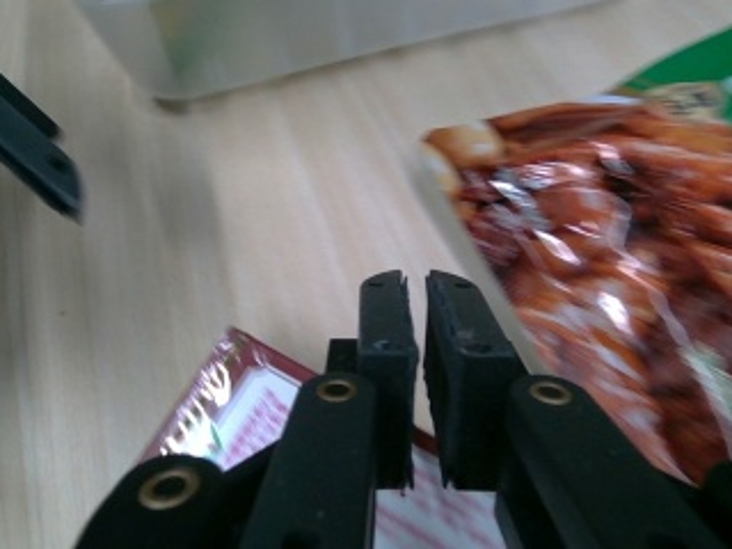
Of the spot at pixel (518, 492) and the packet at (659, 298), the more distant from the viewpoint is the packet at (659, 298).
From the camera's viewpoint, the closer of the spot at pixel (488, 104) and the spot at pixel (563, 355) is the spot at pixel (563, 355).
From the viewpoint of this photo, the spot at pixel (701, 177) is 0.16 m away.
